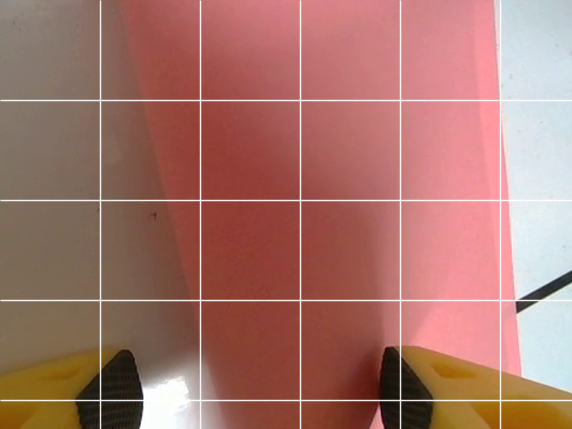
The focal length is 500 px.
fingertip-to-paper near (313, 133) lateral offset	right by 11 millimetres
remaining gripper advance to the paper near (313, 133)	24 millimetres
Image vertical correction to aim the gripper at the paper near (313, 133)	up
